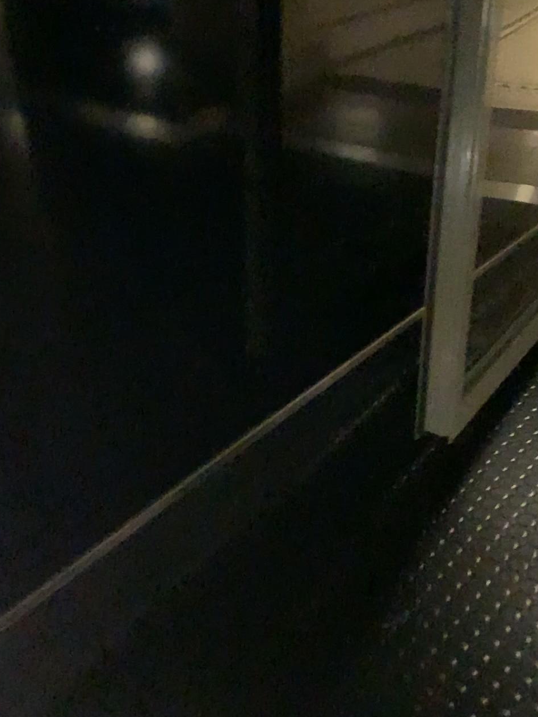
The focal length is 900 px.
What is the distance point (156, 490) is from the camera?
1.49 metres

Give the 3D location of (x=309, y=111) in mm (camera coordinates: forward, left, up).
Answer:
(1464, -67, 407)

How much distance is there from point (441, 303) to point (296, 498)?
0.48m

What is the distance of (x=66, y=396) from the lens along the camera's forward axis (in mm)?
1242

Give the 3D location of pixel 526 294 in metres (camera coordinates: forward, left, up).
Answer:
(2.12, -0.60, 0.15)

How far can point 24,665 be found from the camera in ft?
4.52

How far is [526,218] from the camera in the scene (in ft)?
7.09

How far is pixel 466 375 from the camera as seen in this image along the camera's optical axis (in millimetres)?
1867

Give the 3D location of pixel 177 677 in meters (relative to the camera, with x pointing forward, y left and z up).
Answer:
(1.45, 0.14, -0.50)

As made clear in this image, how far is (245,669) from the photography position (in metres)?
1.45

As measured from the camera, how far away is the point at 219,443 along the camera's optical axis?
1.61 metres

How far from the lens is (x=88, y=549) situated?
140 cm

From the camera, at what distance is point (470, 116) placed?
4.92 feet

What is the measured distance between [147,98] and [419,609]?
3.08 ft
